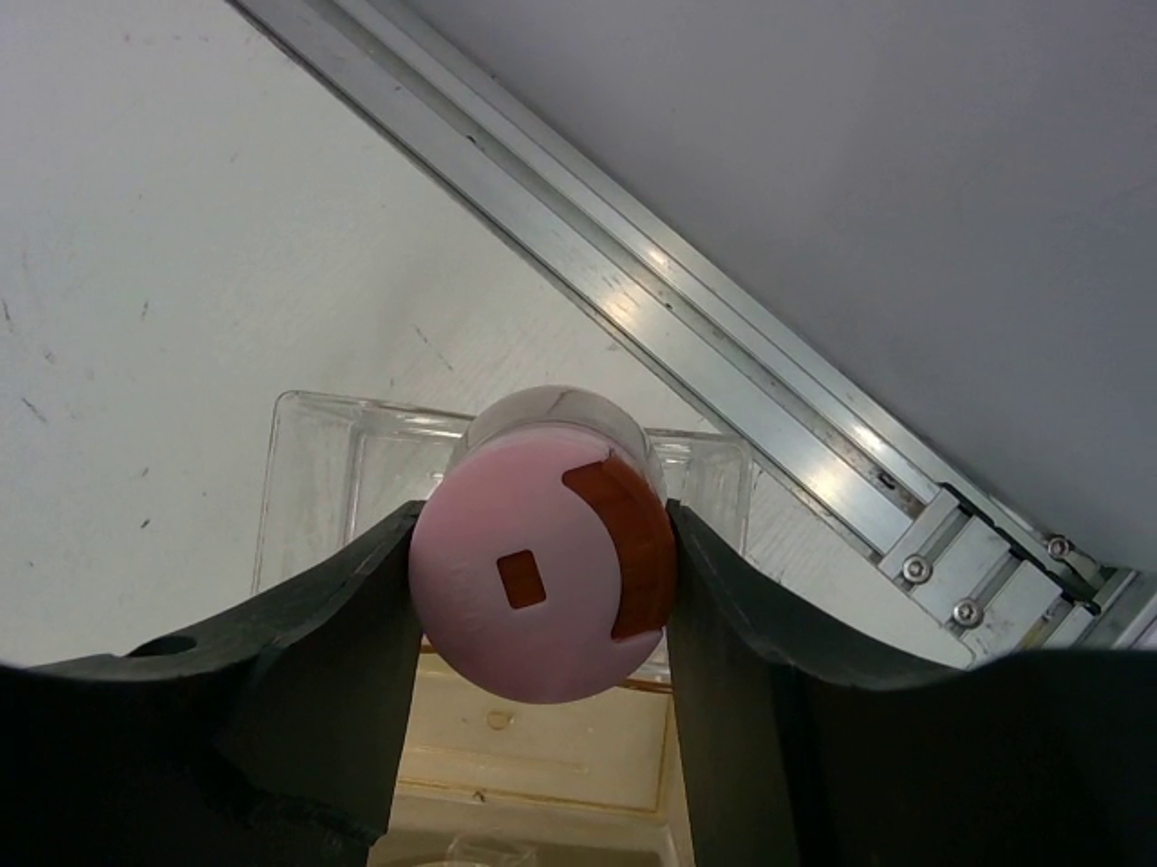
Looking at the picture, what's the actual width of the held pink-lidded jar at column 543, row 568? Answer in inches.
About 1.8 inches.
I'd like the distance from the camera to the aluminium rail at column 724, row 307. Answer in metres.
About 0.323 metres.
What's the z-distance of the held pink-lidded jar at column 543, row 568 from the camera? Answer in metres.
About 0.120 metres.
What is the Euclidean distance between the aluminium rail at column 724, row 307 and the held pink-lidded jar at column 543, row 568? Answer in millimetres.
About 231 millimetres.
